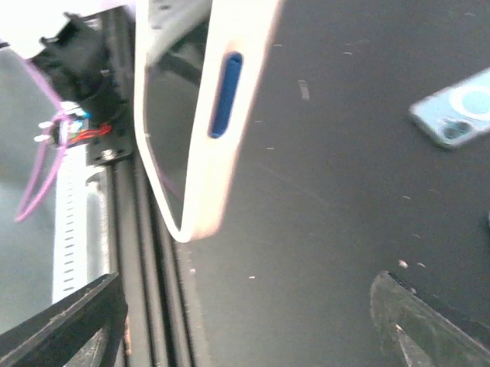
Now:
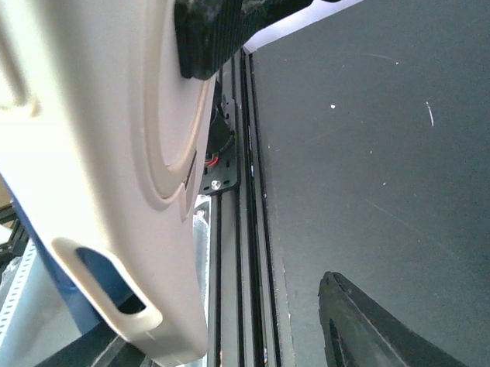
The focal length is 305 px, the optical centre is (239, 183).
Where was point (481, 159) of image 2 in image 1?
[339, 127]
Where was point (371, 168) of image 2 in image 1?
[258, 136]
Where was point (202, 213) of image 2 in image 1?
[96, 184]
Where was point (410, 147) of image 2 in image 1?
[289, 118]
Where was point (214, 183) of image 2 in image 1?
[107, 152]
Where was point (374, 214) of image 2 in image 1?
[262, 174]
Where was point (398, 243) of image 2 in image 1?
[282, 197]
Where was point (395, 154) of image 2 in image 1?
[277, 124]
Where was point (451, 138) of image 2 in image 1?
[318, 110]
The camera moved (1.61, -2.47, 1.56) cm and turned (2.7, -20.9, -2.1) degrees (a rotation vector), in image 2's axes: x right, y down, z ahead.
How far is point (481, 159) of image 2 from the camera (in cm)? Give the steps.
Match in image 1: (339, 127)
Lens distortion: small
Without the rotation = (339, 127) rotated by (-2.7, 20.9, 2.1) degrees = (487, 138)
Parallax in y = 138 - 159 = -21 px
Pixels from centre = 138 - 183 = -45 px
Depth = (focal length · move down - pixels from centre · move ahead) / parallax = (305 · (-2.47) - (-45) · 1.56) / (-21) = (-753.35 - (-70.2)) / (-21) = -683.15 / (-21) = 32.5 cm
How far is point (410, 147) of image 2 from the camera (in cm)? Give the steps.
Match in image 1: (289, 118)
Lens distortion: small
Without the rotation = (289, 118) rotated by (-2.7, 20.9, 2.1) degrees = (418, 129)
Parallax in y = 129 - 147 = -18 px
Pixels from centre = 129 - 183 = -54 px
Depth = (focal length · move down - pixels from centre · move ahead) / parallax = (305 · (-2.47) - (-54) · 1.56) / (-18) = (-753.35 - (-84.24)) / (-18) = -669.11 / (-18) = 37.2 cm
